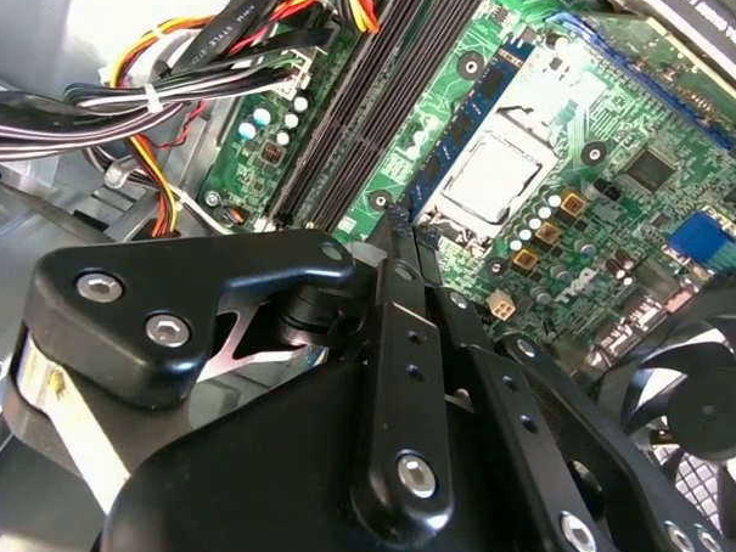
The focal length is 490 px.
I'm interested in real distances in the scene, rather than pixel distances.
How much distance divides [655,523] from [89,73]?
0.275 metres

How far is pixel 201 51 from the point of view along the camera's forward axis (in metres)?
0.158

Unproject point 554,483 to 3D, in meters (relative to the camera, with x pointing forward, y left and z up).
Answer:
(0.072, -0.028, -0.031)

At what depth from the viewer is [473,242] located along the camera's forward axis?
0.253m

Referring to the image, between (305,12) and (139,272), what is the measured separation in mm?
139

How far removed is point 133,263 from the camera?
81mm

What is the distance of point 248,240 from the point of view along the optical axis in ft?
0.339

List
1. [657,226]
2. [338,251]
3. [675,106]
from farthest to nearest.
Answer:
1. [657,226]
2. [675,106]
3. [338,251]

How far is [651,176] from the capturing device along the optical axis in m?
0.236

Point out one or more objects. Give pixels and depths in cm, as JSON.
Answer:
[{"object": "processor socket", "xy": [494, 180], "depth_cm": 23.3}]

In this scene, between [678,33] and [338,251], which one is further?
[678,33]

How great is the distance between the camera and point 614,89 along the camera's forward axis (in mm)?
216

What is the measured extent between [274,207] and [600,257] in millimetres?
175

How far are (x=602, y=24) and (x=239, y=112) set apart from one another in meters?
0.151

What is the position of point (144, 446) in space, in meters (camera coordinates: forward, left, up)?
(0.065, 0.031, -0.023)

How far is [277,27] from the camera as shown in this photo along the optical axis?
17.5 cm

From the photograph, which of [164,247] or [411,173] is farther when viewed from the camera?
[411,173]

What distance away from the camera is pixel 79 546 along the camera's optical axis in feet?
0.619
